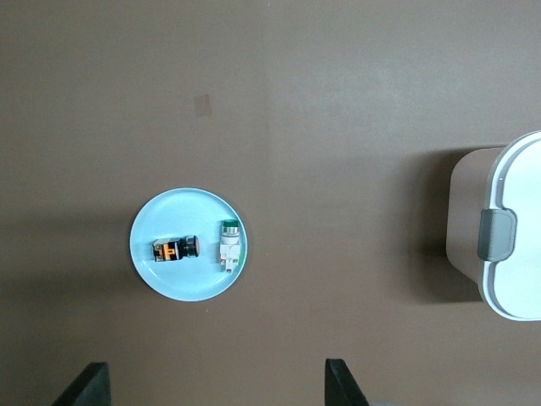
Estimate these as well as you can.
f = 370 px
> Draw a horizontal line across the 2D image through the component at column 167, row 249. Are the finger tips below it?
yes
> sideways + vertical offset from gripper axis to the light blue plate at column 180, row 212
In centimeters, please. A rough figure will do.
9 to the left; 5 up
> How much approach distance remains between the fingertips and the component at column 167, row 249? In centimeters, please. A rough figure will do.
40
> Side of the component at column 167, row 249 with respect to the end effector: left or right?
left
